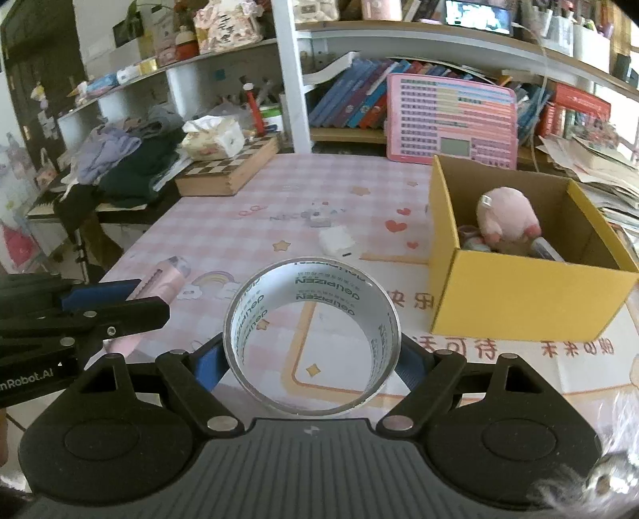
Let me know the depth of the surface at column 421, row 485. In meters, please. 0.04 meters.
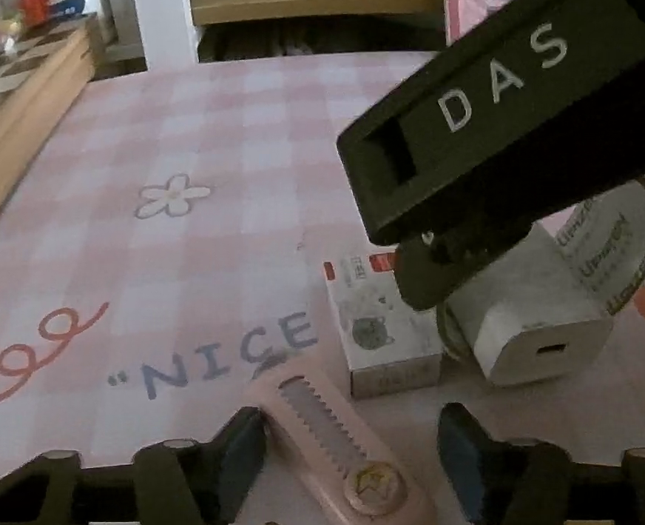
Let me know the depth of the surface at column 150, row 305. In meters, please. 0.21 meters.
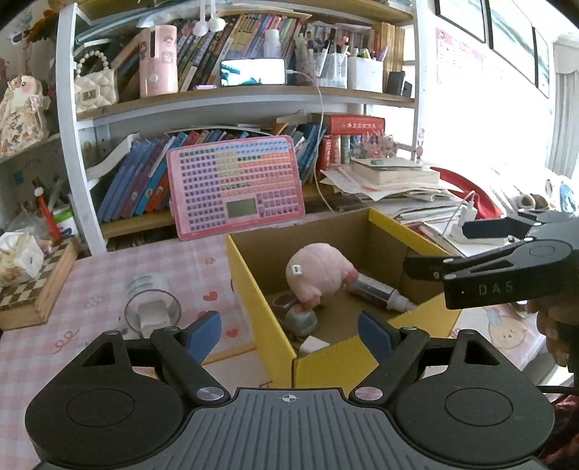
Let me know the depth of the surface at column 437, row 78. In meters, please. 0.98 meters.
